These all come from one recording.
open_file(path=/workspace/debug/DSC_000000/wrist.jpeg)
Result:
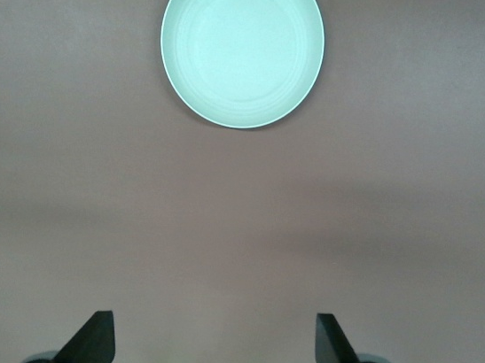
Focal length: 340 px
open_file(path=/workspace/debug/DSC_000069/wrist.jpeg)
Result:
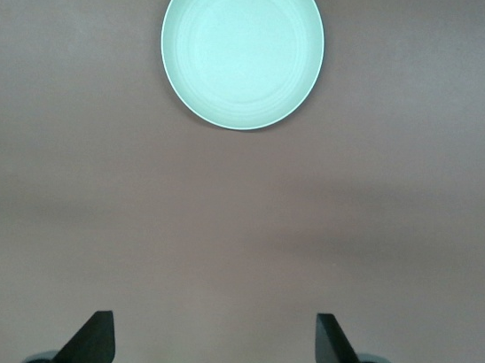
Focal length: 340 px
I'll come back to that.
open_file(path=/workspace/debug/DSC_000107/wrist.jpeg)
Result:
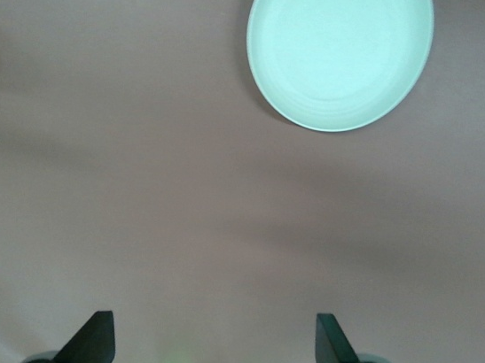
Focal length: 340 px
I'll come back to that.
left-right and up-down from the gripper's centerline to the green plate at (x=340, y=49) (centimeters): 14.3 right, 21.6 up
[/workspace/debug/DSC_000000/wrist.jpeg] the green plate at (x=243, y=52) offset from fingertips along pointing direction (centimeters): 35.7
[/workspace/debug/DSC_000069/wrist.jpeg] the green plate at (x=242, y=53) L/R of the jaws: right
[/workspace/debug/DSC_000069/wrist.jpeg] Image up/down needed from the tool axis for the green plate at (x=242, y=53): up
